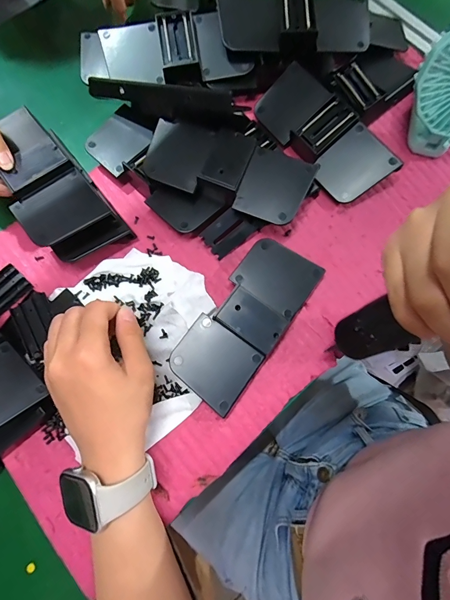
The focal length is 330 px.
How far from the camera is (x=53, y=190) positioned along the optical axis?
303 mm

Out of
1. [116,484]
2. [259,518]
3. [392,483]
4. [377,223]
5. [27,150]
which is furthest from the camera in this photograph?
[259,518]

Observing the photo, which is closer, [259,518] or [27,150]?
[27,150]

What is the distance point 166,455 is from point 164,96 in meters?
0.336

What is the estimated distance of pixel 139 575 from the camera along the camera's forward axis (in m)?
0.233

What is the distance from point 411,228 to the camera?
0.176 metres

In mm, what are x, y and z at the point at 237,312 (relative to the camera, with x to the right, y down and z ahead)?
(12, 11, 294)

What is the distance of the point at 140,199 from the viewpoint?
0.358 meters

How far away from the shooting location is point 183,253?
34.0 cm

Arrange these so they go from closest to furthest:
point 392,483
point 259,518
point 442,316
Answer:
point 442,316
point 392,483
point 259,518

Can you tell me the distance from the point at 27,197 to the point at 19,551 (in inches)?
13.56

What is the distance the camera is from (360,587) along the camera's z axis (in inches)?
8.91

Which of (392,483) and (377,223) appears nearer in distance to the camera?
(392,483)

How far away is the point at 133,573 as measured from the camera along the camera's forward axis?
0.756ft

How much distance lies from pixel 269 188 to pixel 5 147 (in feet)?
0.808

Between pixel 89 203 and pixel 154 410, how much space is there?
0.645 feet

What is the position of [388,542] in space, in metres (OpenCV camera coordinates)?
(0.115, 0.171, 0.230)

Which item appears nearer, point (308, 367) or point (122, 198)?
point (308, 367)

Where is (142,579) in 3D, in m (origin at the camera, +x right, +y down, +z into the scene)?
(-0.059, 0.199, 0.234)

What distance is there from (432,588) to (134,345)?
243mm

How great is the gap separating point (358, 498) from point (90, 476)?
21.9cm

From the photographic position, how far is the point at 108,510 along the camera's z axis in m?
0.223

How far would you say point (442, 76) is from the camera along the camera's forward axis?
11.74 inches
